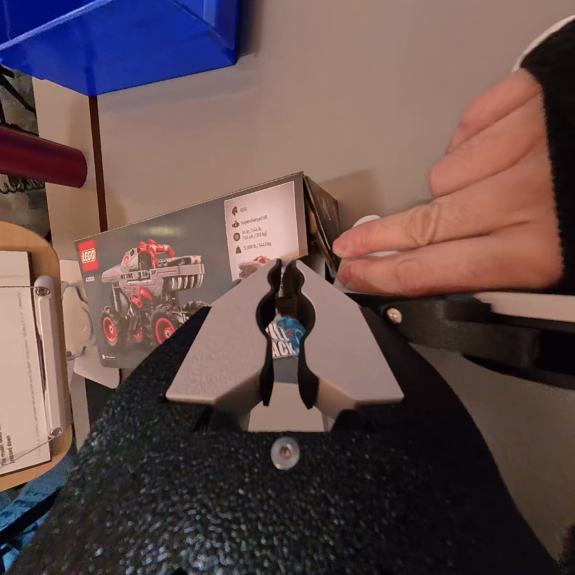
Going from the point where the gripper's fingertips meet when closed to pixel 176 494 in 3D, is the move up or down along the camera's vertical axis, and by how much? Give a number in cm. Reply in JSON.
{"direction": "down", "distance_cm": 5.2}

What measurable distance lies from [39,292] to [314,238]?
33.6 centimetres

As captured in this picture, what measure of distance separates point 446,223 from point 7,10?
1.687 ft

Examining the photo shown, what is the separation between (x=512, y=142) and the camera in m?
0.078

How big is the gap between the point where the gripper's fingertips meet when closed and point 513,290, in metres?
0.106

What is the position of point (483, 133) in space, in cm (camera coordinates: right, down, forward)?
(7.0, -5.5, 8.6)

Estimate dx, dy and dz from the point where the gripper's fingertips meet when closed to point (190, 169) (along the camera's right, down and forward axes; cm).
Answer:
(-11.8, -13.0, 14.3)

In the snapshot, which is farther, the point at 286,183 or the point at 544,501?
the point at 544,501

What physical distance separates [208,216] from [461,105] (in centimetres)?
20.5

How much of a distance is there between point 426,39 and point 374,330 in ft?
0.780

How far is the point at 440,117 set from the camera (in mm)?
186

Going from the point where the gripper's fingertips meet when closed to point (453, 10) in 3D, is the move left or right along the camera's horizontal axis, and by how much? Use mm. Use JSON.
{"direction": "right", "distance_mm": 120}

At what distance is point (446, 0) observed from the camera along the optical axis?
175mm

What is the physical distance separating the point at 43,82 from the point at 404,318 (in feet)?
2.119

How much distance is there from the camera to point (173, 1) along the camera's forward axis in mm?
175

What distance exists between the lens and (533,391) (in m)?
0.186

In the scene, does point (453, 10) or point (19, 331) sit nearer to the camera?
point (453, 10)

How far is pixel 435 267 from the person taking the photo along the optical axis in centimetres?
8.9

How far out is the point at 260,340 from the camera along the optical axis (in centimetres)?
8.1

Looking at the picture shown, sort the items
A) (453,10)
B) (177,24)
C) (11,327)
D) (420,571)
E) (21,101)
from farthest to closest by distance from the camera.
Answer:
1. (21,101)
2. (11,327)
3. (177,24)
4. (453,10)
5. (420,571)

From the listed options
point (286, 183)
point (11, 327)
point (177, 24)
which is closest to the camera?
point (286, 183)

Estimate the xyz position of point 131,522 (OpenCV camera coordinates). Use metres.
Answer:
(-0.027, 0.040, 0.041)

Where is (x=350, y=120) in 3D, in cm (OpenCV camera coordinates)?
(5.6, -14.7, 21.3)

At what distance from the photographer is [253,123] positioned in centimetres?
25.2

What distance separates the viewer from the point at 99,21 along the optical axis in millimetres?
199

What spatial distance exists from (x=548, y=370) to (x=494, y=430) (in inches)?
7.90

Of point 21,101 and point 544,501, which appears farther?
point 21,101
